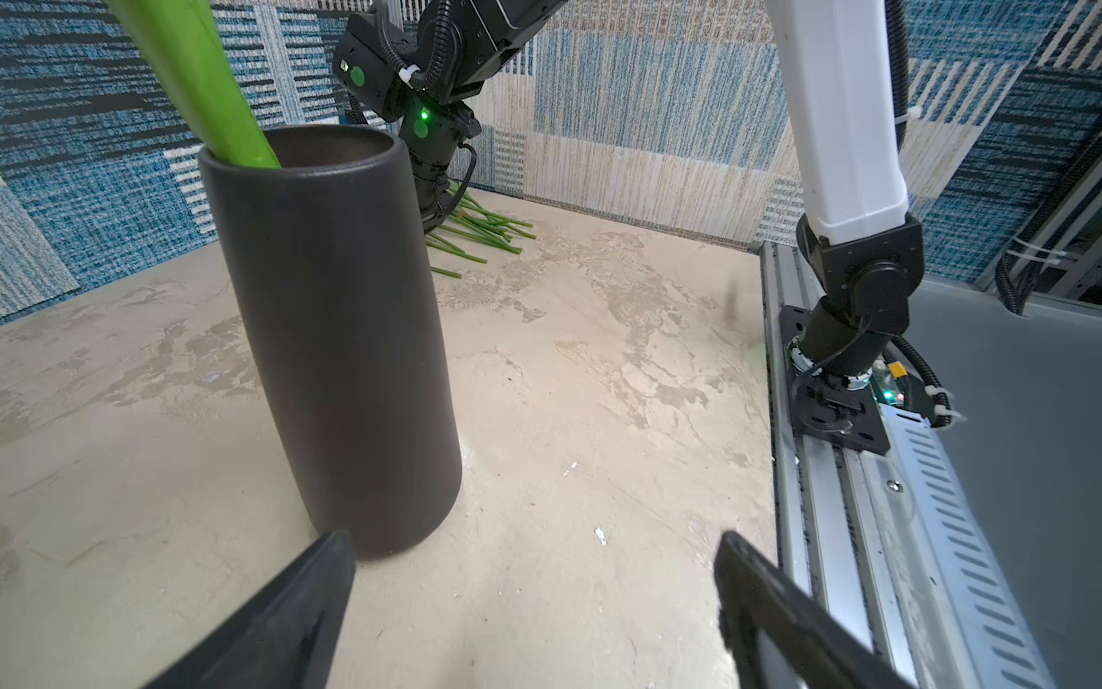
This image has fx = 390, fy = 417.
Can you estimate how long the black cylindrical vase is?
Probably 21.6cm.

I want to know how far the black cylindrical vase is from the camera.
About 13.2cm.

